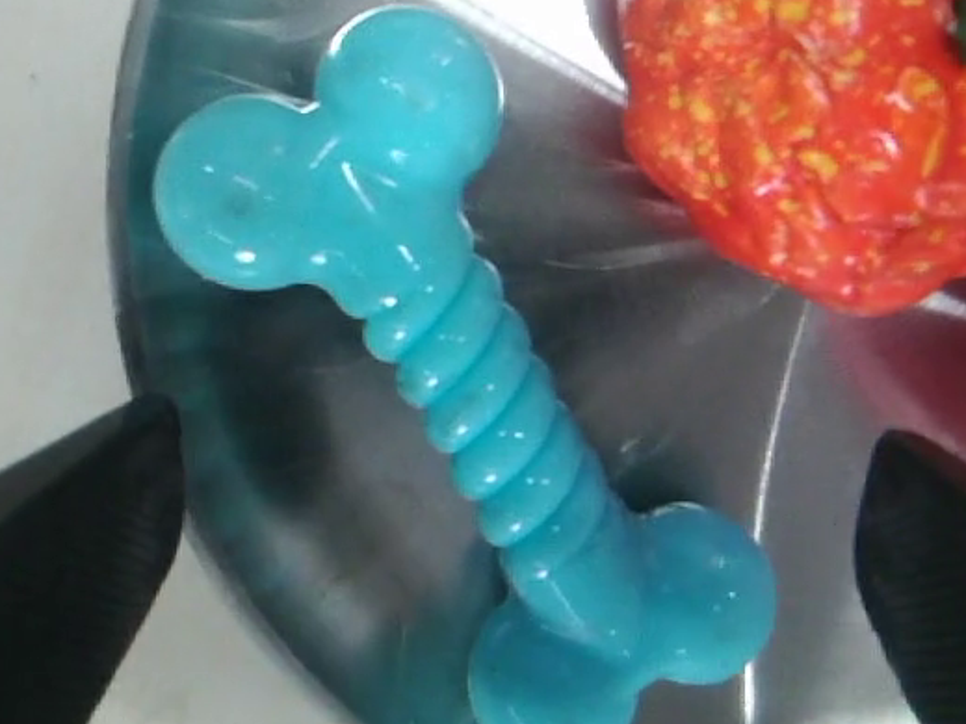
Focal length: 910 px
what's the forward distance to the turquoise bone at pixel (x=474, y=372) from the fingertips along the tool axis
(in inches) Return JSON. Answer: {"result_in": 1.4}
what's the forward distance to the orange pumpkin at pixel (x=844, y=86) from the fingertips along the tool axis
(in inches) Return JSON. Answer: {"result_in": 0.9}
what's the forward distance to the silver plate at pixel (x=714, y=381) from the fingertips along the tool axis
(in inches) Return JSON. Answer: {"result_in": 2.4}
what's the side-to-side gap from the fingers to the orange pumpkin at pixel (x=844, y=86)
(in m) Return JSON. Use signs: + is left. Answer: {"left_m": -0.044}
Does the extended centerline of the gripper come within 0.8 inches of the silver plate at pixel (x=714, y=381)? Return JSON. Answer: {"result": false}
